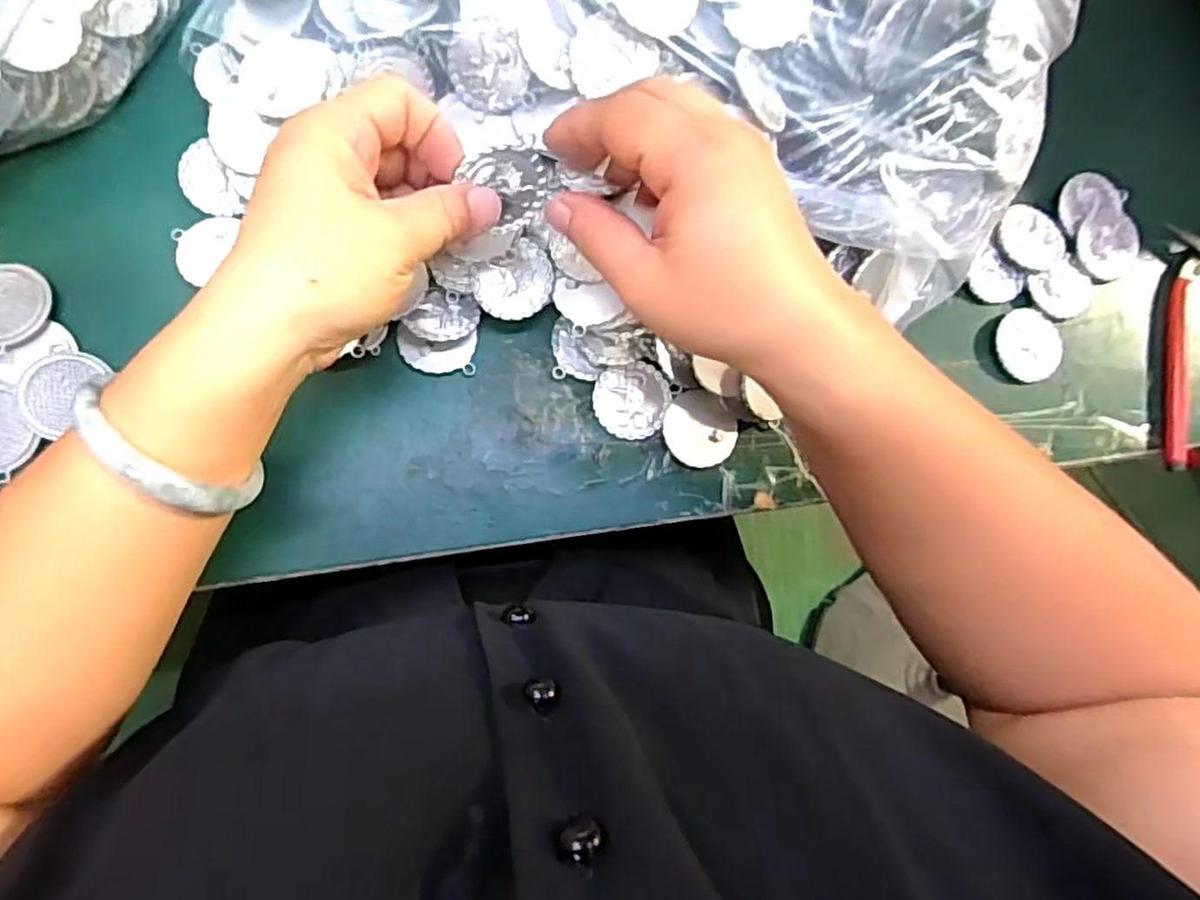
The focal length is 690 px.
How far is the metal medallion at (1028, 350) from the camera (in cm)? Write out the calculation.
Edge pixels: (1028, 307), (1028, 384)
Real size ≈ 4.0 cm
Apparent size = 384 - 307 = 77 px
Distance from the camera = focal length * real size / apparent size = 690 * 4.0 / 77 = 35.8 cm
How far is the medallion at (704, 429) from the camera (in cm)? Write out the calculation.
Edge pixels: (699, 389), (699, 469)
Real size ≈ 3.9 cm
Apparent size = 469 - 389 = 80 px
Distance from the camera = focal length * real size / apparent size = 690 * 3.9 / 80 = 33.6 cm
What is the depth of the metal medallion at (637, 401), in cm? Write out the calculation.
Edge pixels: (591, 399), (672, 399)
Real size ≈ 3.8 cm
Apparent size = 672 - 591 = 81 px
Distance from the camera = focal length * real size / apparent size = 690 * 3.8 / 81 = 32.4 cm
